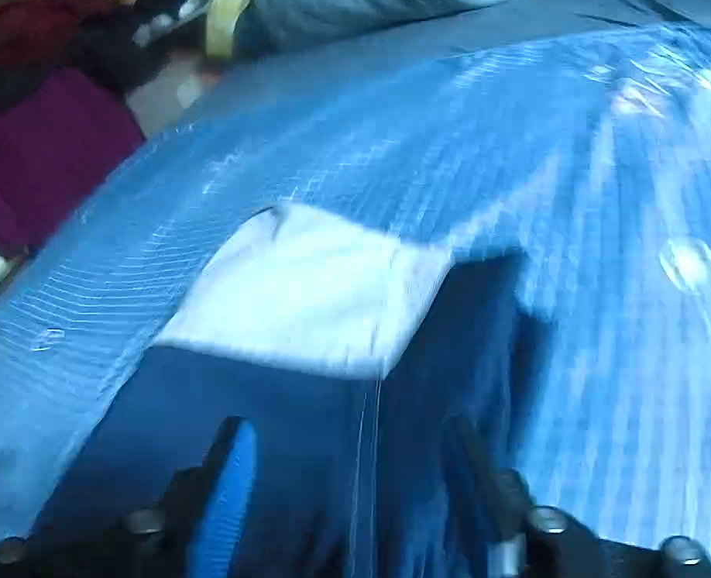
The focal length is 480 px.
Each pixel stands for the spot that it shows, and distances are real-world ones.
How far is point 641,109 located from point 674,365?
306 mm

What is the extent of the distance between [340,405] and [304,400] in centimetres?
2.0

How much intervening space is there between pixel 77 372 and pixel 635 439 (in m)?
0.459

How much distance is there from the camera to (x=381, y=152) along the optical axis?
503mm

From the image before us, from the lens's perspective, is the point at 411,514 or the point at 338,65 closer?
the point at 411,514

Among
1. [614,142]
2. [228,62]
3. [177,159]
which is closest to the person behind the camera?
[614,142]

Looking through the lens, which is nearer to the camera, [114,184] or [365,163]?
[365,163]

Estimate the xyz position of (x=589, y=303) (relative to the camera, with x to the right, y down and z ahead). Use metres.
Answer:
(0.135, 0.007, 0.252)

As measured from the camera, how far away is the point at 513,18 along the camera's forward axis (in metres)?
0.751

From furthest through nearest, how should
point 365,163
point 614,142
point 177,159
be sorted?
point 177,159 > point 365,163 > point 614,142

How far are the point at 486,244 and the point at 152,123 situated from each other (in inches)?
52.50

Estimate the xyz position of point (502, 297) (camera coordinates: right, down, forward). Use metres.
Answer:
(0.083, 0.004, 0.262)

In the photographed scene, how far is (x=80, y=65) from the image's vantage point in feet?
3.578

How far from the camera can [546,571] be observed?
0.249 feet

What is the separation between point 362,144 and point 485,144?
0.513ft

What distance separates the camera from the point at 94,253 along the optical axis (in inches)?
24.54

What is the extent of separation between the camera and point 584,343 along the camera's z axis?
0.233m

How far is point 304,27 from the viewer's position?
3.601ft

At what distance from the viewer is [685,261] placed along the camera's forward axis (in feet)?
0.798

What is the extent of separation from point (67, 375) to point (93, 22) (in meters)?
1.206

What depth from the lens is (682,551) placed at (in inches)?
2.91

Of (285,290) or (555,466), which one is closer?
(555,466)

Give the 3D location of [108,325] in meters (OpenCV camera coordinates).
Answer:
(-0.260, 0.036, 0.453)
